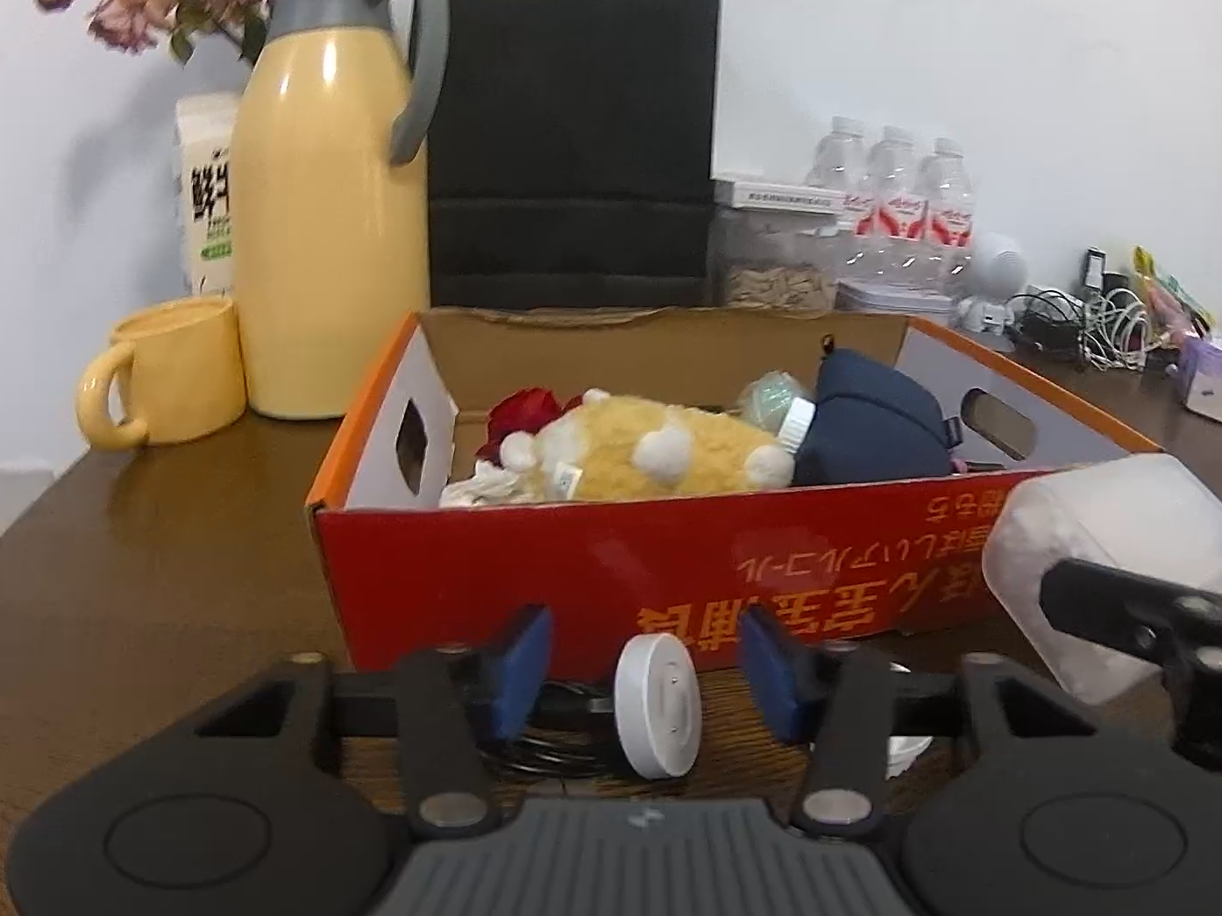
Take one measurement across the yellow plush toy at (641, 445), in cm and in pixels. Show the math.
True size ≈ 10.1 cm
Opposite edges: (501, 445), (782, 445)
Size in the image = 782 − 501 = 281 px
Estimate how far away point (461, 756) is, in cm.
6.9
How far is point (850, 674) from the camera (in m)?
0.092
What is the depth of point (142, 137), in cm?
46.7
